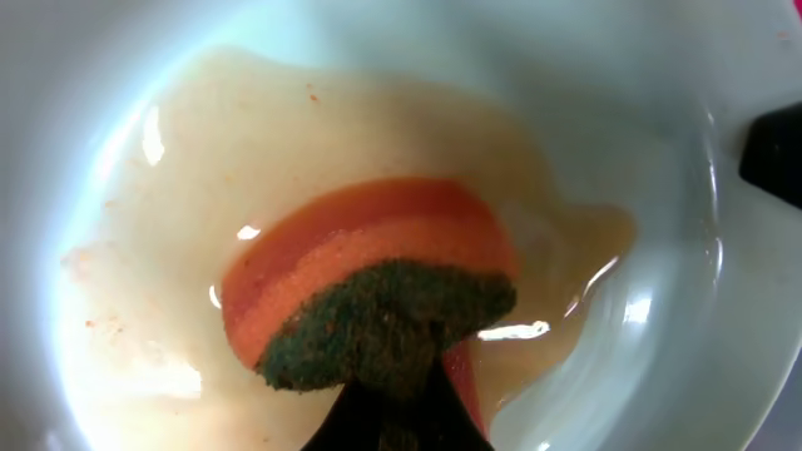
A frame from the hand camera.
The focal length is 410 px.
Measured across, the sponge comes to 4.3cm.
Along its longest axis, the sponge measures 6.5cm.
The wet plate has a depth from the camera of 7.0cm.
